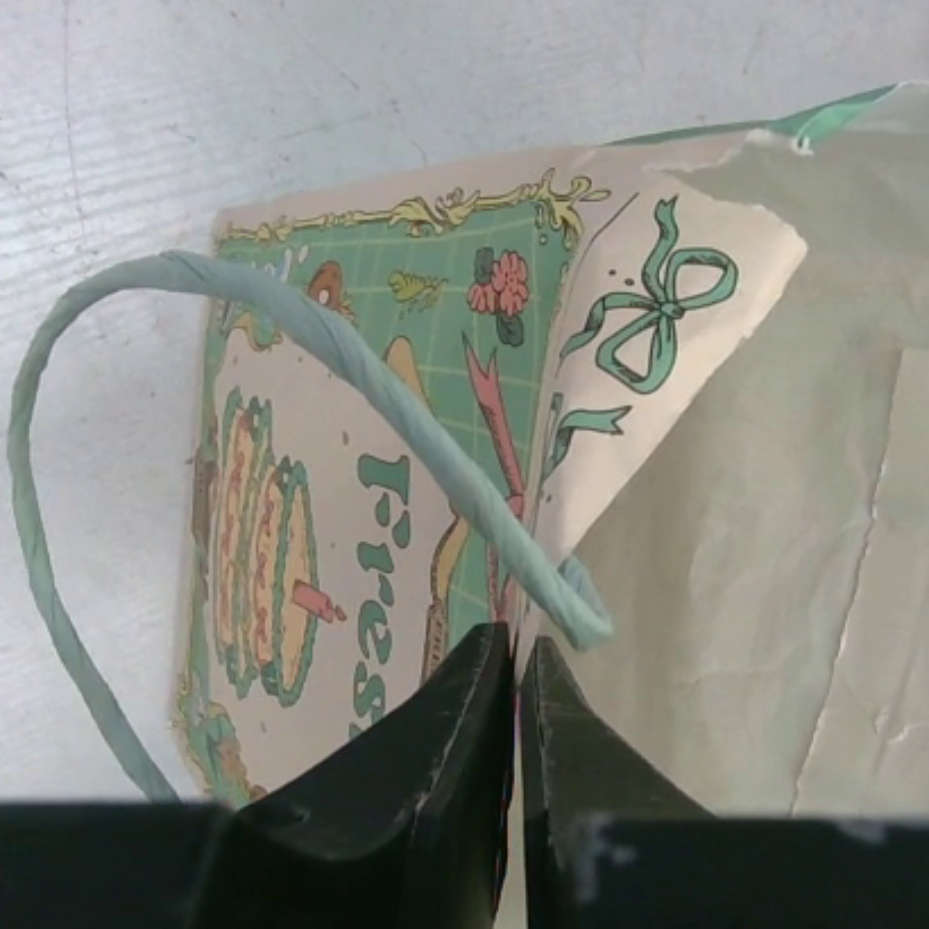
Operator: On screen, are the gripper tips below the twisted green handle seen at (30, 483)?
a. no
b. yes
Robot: b.
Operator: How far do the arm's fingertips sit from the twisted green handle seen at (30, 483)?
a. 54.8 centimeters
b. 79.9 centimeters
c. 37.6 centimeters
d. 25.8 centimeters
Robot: d.
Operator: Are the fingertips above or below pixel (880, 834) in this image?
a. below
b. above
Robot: b.
